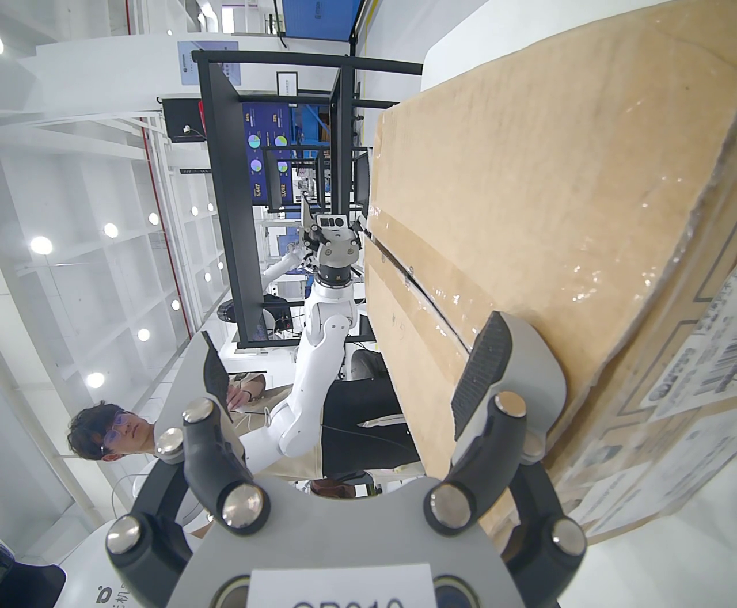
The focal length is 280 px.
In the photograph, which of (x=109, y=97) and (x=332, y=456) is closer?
(x=332, y=456)

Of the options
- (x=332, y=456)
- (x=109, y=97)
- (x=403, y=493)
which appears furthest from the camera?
(x=109, y=97)

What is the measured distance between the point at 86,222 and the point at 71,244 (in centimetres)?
41.2

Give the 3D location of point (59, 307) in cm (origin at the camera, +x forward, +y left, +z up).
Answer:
(324.1, 371.0, -7.2)

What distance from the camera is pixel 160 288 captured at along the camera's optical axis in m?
5.090

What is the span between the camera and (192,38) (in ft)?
8.809

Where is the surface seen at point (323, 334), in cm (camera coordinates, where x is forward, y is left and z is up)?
(54.8, 7.2, -6.8)

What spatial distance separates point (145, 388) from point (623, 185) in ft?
19.086

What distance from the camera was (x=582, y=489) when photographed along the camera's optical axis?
99mm

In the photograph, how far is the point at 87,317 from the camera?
364.7 centimetres

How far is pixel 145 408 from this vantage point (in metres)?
4.106

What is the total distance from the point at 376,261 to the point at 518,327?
0.765 ft

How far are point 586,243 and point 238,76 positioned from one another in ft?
13.083

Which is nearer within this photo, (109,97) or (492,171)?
(492,171)

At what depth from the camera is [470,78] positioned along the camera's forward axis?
4.58 inches

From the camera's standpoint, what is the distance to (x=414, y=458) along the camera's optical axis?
33.58 inches

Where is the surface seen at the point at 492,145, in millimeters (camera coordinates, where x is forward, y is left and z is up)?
(108, -54, 62)

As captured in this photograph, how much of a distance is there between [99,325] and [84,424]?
13.524ft

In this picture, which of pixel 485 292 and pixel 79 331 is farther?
pixel 79 331

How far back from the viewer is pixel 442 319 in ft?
0.530

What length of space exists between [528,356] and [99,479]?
4.340m

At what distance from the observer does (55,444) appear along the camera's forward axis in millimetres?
2692

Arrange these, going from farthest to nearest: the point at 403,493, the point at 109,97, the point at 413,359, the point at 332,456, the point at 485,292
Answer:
1. the point at 109,97
2. the point at 332,456
3. the point at 413,359
4. the point at 485,292
5. the point at 403,493
